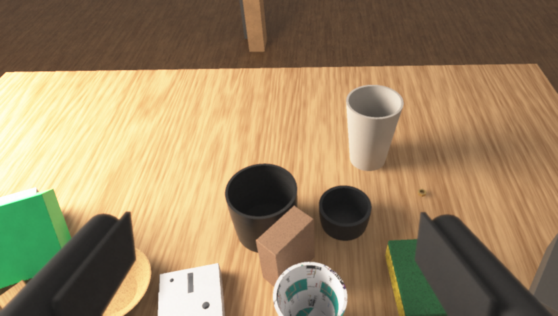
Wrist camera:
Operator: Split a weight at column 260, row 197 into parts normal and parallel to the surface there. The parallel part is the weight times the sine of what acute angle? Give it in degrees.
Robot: 87
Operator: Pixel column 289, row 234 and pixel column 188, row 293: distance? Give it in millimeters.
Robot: 137
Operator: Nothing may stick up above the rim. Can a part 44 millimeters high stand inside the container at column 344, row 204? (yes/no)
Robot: no
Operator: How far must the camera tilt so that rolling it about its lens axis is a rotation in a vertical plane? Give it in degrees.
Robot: 45
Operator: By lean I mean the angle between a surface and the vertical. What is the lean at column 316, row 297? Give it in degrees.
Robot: 11
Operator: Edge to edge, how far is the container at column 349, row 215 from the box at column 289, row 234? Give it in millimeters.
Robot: 34
